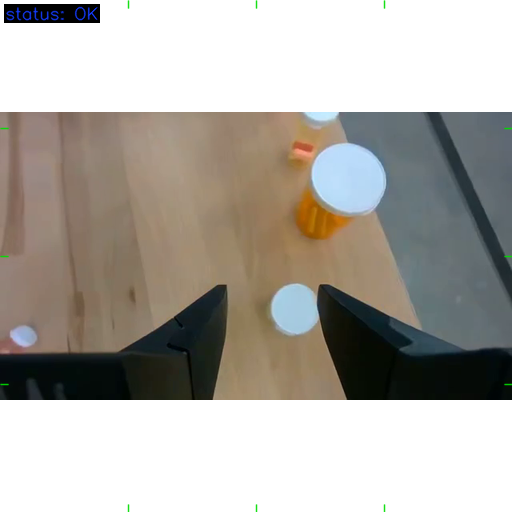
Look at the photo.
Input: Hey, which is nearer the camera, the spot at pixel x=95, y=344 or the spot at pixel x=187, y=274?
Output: spot at pixel x=187, y=274
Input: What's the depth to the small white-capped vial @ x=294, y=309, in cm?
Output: 17.7
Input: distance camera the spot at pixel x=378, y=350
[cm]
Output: 6.5
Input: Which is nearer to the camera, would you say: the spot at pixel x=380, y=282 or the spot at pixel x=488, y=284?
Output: spot at pixel x=380, y=282
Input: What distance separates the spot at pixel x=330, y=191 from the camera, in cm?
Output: 14.0
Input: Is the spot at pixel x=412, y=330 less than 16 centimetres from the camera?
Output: yep
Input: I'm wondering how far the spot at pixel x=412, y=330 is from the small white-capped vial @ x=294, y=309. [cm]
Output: 11.2
